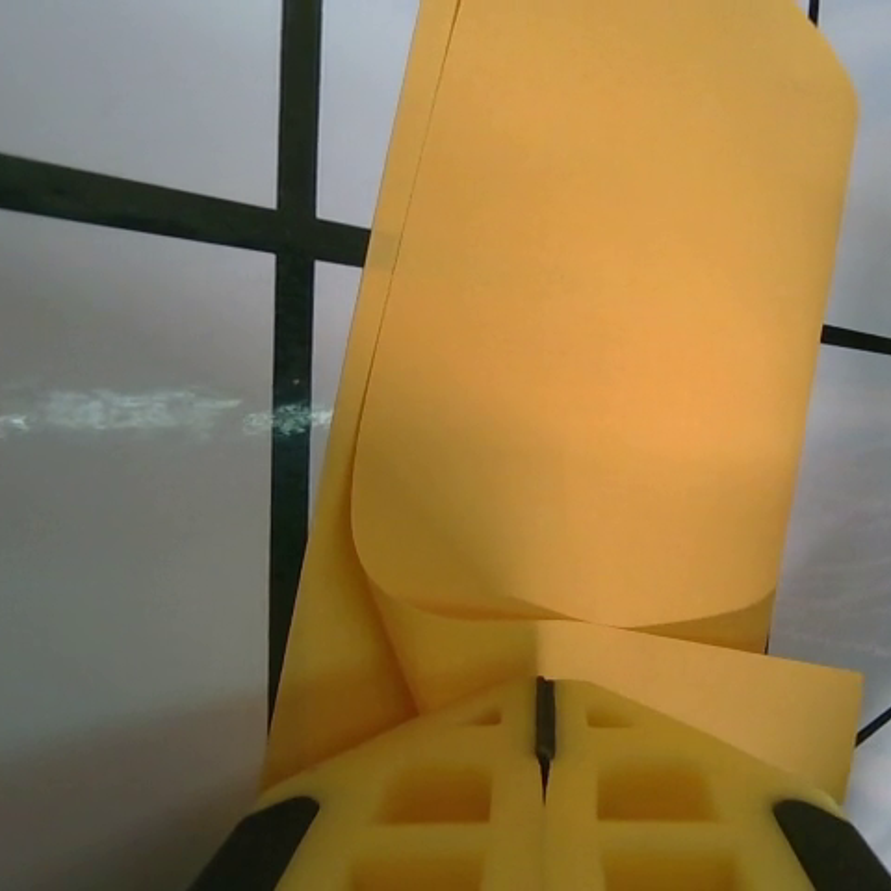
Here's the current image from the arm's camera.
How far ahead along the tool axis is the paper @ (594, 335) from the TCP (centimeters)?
The gripper's remaining advance to be level with the paper @ (594, 335) is 2.7 centimeters.
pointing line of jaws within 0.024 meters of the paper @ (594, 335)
No
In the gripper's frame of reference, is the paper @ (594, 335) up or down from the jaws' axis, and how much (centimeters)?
For the arm to point straight at the paper @ (594, 335), its up/down shift in the tool frame is 4.2 centimeters up.
